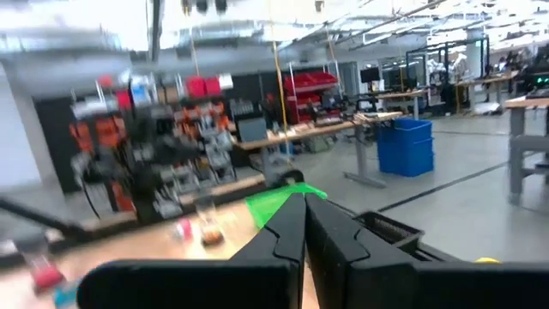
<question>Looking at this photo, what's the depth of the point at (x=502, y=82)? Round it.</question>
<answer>5.3 metres or so.</answer>
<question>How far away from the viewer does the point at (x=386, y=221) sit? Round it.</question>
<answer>Its depth is about 0.4 metres.</answer>
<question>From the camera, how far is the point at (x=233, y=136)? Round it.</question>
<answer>Approximately 2.5 metres.</answer>
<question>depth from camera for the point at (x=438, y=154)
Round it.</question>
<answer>Roughly 3.8 metres.</answer>
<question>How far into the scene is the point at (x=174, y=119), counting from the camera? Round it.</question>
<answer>0.6 metres, roughly.</answer>
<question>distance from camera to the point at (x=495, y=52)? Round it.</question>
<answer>5.1 metres from the camera.</answer>
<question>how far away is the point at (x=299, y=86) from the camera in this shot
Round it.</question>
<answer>About 4.8 metres.</answer>
